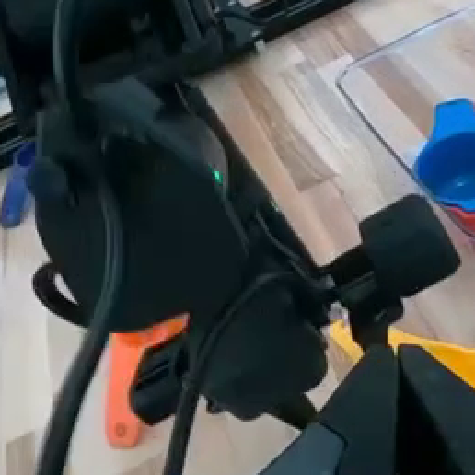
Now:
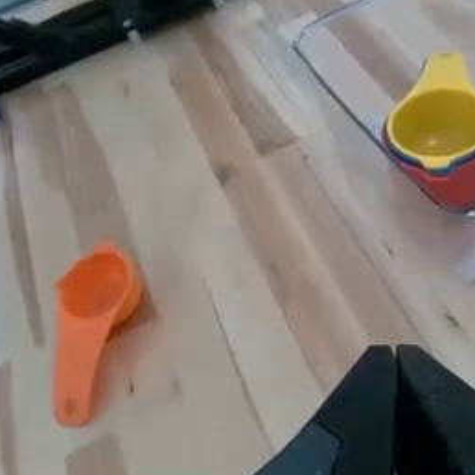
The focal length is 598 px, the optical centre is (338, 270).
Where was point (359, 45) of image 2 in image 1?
[394, 84]
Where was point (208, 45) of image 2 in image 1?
[252, 88]
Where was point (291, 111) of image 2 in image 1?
[329, 148]
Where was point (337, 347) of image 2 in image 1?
hidden
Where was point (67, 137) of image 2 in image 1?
hidden
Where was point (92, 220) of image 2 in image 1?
hidden
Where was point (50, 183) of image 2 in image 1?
hidden
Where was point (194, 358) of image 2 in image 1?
hidden
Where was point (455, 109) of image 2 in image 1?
out of view
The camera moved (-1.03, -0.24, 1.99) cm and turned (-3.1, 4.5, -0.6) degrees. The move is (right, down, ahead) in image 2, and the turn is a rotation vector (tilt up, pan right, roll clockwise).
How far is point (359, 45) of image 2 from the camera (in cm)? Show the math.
In image 1: (394, 84)
Lens distortion: small
Without the rotation = (394, 84) rotated by (3.1, -4.5, 0.6) degrees = (350, 49)
Disparity in x = 350 - 359 = -9 px, too small to triangulate
Estimated depth ~ 61.8 cm
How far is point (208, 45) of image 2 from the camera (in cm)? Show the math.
In image 1: (252, 88)
Lens distortion: small
Without the rotation = (252, 88) rotated by (3.1, -4.5, 0.6) degrees = (204, 48)
Disparity in x = 204 - 208 = -4 px, too small to triangulate
Estimated depth ~ 67.3 cm
